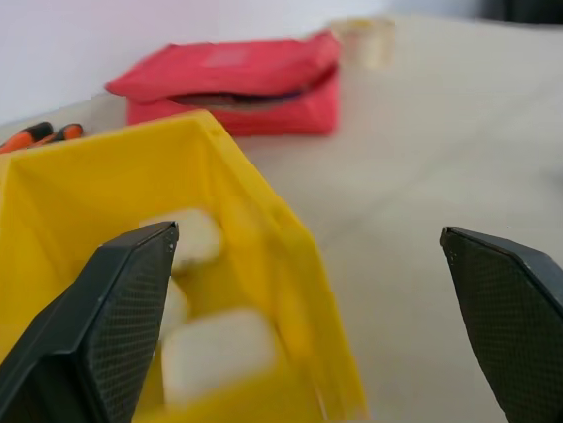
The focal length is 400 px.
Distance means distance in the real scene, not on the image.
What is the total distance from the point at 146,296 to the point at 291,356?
11.2 cm

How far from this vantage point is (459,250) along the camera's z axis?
3.65 inches

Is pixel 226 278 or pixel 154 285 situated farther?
pixel 226 278

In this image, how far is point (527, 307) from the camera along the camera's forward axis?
0.067 metres

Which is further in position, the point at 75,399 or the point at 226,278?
the point at 226,278

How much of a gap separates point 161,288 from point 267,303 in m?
0.118

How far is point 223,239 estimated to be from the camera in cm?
24.9

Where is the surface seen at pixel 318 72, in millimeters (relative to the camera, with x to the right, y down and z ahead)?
(39, -146, 412)

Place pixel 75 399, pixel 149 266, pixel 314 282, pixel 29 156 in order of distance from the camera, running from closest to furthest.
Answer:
pixel 75 399
pixel 149 266
pixel 314 282
pixel 29 156

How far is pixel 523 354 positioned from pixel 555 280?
0.046ft

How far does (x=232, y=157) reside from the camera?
0.677 feet

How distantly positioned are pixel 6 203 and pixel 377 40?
52.5 centimetres

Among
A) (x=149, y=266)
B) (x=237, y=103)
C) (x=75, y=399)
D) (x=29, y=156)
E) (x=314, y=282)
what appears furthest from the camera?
(x=237, y=103)

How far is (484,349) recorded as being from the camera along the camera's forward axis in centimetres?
8.0

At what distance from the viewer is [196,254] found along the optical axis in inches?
9.37

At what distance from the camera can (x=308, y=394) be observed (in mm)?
129

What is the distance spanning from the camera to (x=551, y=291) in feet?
0.209

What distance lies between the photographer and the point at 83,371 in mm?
56

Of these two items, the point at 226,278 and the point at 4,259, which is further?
the point at 226,278

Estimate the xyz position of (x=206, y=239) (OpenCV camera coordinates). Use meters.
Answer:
(-0.046, 0.017, 0.243)

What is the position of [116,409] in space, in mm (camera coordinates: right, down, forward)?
(-27, 33, 64)

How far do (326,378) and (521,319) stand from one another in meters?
0.074

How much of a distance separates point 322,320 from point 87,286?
8.5 centimetres
